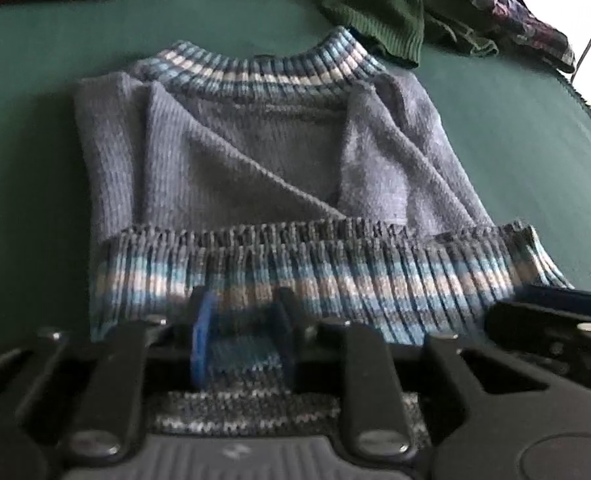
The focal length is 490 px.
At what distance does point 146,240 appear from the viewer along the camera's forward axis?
0.577 feet

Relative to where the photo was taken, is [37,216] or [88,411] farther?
[37,216]

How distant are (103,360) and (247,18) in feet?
1.173

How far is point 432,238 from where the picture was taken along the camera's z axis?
204 mm

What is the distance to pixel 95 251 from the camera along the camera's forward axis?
18.1 cm

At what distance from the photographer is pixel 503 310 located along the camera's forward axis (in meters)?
0.177

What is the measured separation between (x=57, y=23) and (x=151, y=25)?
74mm

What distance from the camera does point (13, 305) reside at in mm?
178

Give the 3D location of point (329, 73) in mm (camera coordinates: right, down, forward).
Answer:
(24, -109, 309)

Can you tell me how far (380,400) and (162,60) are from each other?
27.3 centimetres

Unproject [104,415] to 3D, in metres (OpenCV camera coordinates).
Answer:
(-0.028, 0.027, 0.066)

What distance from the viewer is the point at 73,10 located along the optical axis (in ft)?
1.075

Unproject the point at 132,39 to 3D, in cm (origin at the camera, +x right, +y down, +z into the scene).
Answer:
(-11.6, -14.4, 31.8)

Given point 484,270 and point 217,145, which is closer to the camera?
point 484,270

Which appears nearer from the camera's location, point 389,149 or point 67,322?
point 67,322

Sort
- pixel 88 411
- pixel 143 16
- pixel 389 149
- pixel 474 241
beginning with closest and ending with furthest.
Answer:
pixel 88 411, pixel 474 241, pixel 389 149, pixel 143 16

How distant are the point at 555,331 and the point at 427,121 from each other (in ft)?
0.584

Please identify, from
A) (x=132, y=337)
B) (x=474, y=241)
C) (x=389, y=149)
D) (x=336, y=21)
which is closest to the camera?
(x=132, y=337)

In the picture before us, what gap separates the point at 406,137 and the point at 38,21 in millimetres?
284

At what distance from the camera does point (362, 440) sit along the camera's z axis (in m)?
0.065

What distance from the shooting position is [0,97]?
24.9 centimetres

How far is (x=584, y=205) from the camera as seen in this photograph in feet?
1.068

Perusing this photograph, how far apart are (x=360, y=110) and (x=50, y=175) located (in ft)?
0.577
